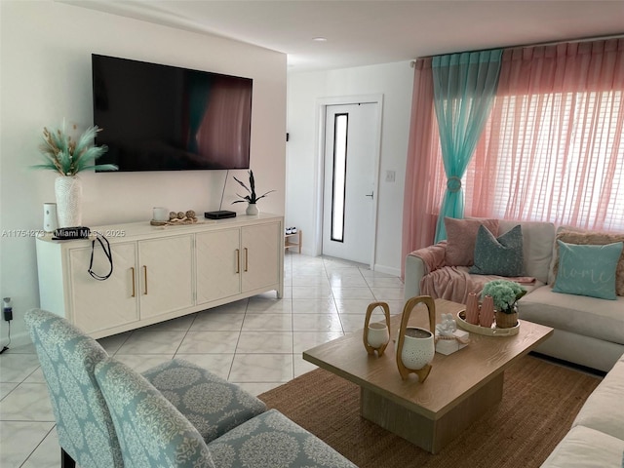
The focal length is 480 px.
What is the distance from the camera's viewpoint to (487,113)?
14.4 feet

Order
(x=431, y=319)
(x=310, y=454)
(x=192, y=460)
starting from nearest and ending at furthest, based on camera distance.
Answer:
(x=192, y=460) → (x=310, y=454) → (x=431, y=319)

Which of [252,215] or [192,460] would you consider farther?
[252,215]

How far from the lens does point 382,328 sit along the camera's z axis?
2291 mm

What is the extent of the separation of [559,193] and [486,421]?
2.35 meters

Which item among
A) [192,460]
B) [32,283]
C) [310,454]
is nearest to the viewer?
[192,460]

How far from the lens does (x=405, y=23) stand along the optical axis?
139 inches

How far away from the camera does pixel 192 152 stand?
3973 millimetres

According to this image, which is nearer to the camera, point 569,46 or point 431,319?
point 431,319

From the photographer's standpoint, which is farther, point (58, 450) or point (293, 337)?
point (293, 337)

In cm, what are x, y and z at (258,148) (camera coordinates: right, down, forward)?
(-52, -84, 469)

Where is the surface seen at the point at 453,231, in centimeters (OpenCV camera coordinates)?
(122, -2, 409)

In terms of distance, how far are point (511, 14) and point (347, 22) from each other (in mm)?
1134

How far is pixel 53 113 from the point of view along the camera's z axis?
3.28m

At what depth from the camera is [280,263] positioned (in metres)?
4.41

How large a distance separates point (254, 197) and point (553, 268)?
8.39 ft

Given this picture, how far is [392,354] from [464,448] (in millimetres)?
566

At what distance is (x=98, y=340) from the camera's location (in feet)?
11.5

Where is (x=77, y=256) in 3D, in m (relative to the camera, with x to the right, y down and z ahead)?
(-1.49, 0.15, 3.02)

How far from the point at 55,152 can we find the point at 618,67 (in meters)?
4.16

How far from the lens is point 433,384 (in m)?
2.05

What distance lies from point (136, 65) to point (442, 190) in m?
3.04

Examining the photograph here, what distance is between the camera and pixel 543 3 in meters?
2.99
